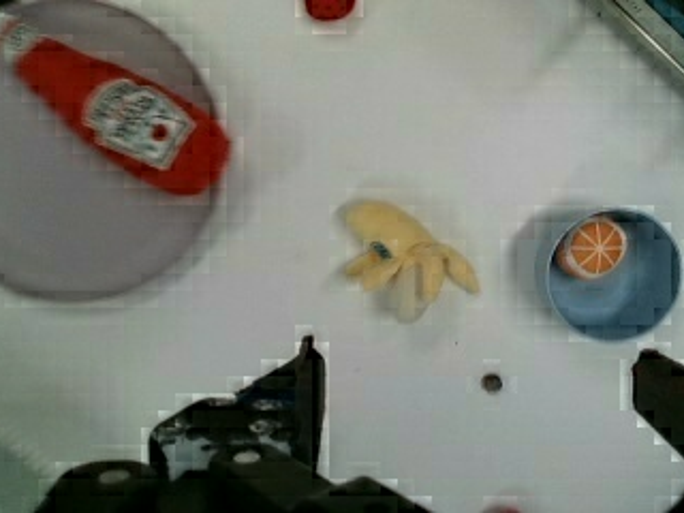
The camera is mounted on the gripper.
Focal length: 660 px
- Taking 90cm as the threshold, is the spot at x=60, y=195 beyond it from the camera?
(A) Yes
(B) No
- B
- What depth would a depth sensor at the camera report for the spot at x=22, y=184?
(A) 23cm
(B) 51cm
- B
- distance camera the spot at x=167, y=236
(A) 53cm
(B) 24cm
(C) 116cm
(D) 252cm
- A
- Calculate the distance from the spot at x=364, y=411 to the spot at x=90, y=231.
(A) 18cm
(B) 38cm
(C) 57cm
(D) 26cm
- D
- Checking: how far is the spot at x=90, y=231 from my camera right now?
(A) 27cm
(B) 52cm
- B
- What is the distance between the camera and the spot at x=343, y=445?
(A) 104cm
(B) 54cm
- B
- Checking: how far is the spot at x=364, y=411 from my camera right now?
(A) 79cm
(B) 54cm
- B
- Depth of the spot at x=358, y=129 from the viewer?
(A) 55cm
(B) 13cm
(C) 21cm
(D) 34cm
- A
